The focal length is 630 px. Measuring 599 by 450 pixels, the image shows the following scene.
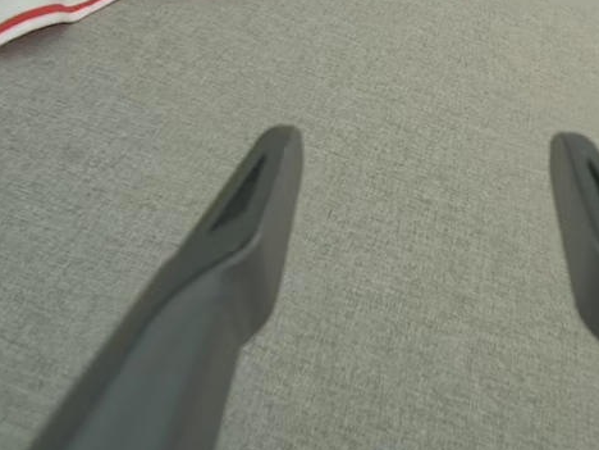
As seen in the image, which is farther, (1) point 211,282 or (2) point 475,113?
(2) point 475,113

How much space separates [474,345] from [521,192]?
0.071 meters

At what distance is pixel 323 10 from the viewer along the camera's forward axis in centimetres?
29.4

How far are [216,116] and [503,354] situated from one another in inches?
5.21

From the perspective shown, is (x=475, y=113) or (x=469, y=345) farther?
(x=475, y=113)

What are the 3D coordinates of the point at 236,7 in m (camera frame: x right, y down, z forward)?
(-0.030, -0.100, 0.285)

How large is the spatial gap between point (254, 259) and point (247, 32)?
205 millimetres

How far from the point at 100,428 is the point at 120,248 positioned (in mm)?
139

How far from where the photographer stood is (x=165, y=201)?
21.3cm

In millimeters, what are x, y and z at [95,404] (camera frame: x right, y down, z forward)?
(-20, 18, 70)

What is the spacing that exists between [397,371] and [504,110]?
0.135 m

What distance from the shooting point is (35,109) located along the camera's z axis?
0.230 metres

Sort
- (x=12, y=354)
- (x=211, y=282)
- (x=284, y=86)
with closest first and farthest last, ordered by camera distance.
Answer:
(x=211, y=282) → (x=12, y=354) → (x=284, y=86)

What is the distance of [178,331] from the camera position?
78 millimetres

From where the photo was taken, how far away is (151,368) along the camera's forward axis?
74mm

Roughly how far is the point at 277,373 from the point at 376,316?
1.37 inches

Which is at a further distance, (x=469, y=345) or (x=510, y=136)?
(x=510, y=136)

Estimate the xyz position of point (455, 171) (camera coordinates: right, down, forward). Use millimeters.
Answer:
(60, -20, 239)

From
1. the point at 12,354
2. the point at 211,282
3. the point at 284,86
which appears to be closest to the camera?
the point at 211,282

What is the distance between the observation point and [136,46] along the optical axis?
0.257m

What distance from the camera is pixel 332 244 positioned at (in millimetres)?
212

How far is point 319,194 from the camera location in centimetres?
22.3

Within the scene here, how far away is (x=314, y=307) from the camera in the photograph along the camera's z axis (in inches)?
7.82
